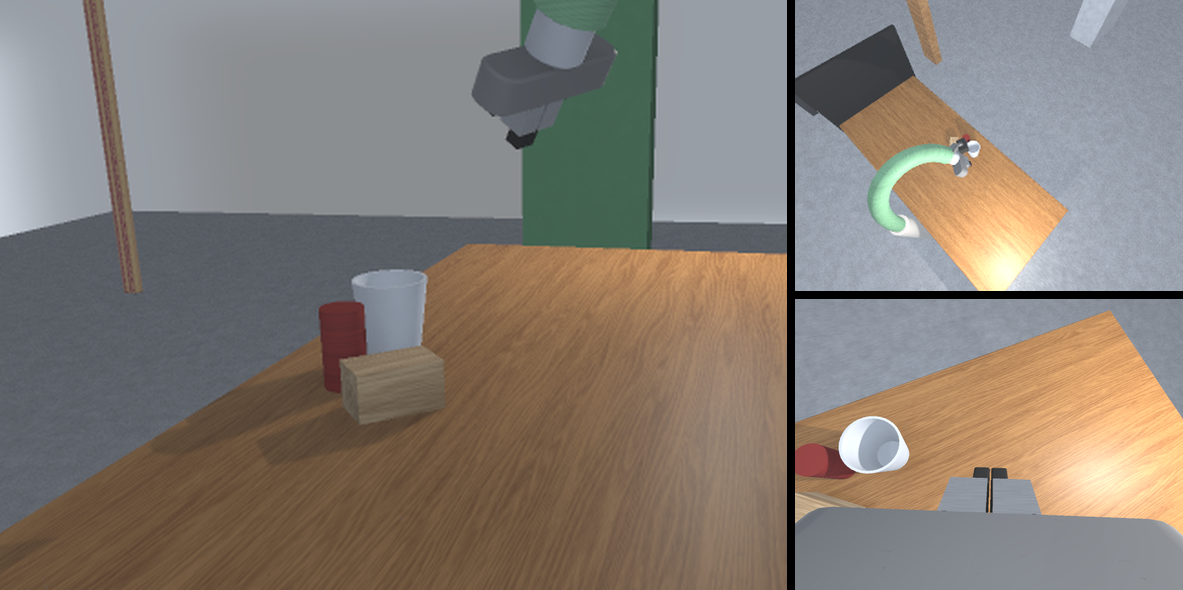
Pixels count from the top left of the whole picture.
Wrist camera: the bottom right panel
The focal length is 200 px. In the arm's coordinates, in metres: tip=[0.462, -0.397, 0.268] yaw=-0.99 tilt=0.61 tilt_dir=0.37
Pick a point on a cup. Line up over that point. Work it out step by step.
Cup: at (873, 446)
Where the gripper would land if it went straight down: (972, 484)
Gap right in the picture ~ -0.150 m
Gap up in the picture ~ 0.048 m
Picture right, in the arm's axes = (cos(yaw), sin(yaw)) = (cos(-0.99), sin(-0.99)) = (0.549, -0.836)
Picture up, in the arm's axes = (-sin(yaw), cos(yaw)) = (0.836, 0.549)
Move = gap right * picture right + gap up * picture up = -0.150 * (0.549, -0.836) + 0.048 * (0.836, 0.549) = (-0.042, 0.152) m
Target = tip + move = (0.462, -0.397) + (-0.042, 0.152) = (0.420, -0.245) m
Distance to move = sqrt((-0.042)**2 + 0.152**2) = 0.158 m
Lined up before moving (within 0.02 m)? 0.158 >= 0.02, so no
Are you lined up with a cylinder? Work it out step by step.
Cylinder: at (820, 462)
Where the gripper would land if it went straight down: (972, 484)
Gap right in the picture ~ -0.182 m
Gap up in the picture ~ 0.016 m
Picture right, in the arm's axes = (cos(yaw), sin(yaw)) = (cos(-0.99), sin(-0.99)) = (0.549, -0.836)
Picture up, in the arm's axes = (-sin(yaw), cos(yaw)) = (0.836, 0.549)
Move = gap right * picture right + gap up * picture up = -0.182 * (0.549, -0.836) + 0.016 * (0.836, 0.549) = (-0.087, 0.161) m
Target = tip + move = (0.462, -0.397) + (-0.087, 0.161) = (0.375, -0.236) m
Distance to move = sqrt((-0.087)**2 + 0.161**2) = 0.183 m
Lined up (within 0.02 m)? 0.183 >= 0.02, so no
